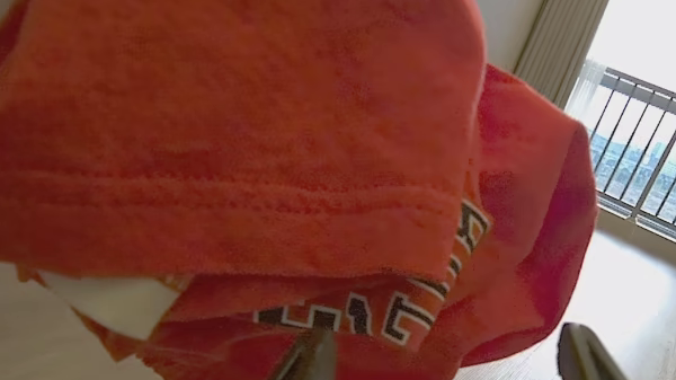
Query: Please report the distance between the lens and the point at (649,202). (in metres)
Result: about 3.295 metres
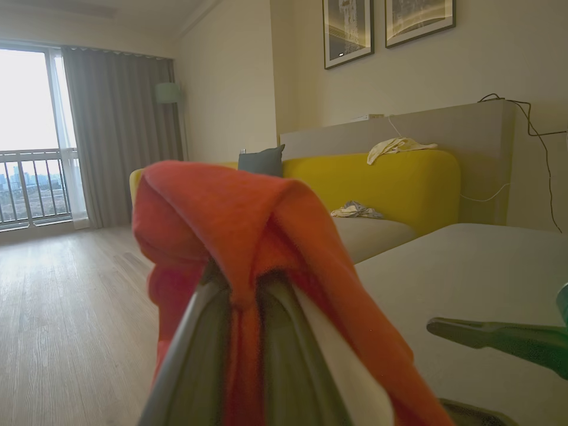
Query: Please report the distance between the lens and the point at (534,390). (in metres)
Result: about 0.405 metres
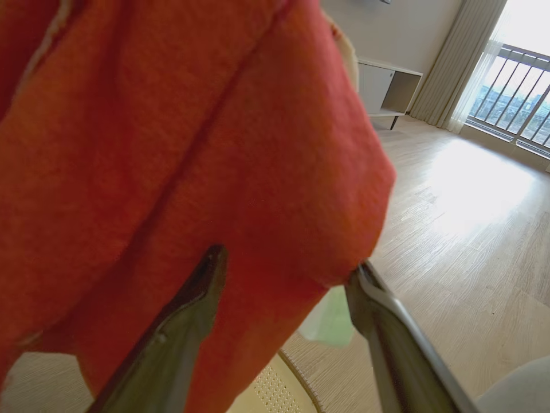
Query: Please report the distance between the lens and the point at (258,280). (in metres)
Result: about 0.103 metres
